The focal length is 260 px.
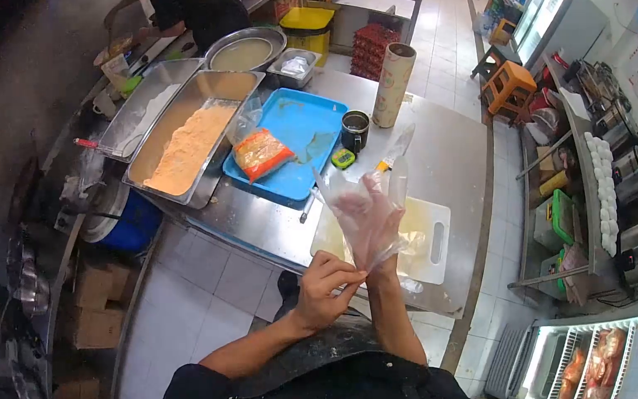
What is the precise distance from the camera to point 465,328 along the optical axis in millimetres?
1276

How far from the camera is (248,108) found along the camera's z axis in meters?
0.761

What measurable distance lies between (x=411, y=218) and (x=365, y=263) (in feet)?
1.404

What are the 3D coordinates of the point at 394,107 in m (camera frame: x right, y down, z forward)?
(0.243, -0.305, 0.776)

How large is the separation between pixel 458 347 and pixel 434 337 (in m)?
0.204

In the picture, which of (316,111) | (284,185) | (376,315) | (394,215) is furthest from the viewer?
(316,111)

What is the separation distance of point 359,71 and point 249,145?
157.1 cm

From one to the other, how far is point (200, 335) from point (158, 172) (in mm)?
1119

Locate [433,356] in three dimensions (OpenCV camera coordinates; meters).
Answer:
(0.711, 0.973, 1.260)

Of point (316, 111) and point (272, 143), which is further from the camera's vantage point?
point (316, 111)

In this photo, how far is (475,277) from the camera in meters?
1.323

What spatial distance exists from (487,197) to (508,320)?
0.905 metres

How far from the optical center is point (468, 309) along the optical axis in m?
1.298

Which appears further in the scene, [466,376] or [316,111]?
[466,376]

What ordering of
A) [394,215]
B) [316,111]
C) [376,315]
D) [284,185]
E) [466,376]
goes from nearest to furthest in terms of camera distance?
1. [394,215]
2. [376,315]
3. [284,185]
4. [316,111]
5. [466,376]

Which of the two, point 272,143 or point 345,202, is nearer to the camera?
point 345,202

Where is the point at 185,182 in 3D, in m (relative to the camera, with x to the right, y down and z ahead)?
(-0.479, -0.068, 0.825)

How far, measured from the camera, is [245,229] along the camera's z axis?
5.761 ft

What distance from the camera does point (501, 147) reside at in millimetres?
1744

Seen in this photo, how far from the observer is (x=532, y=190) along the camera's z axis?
141.6cm

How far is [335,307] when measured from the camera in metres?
0.335

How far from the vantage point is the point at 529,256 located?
4.127 feet

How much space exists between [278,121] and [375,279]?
696 mm
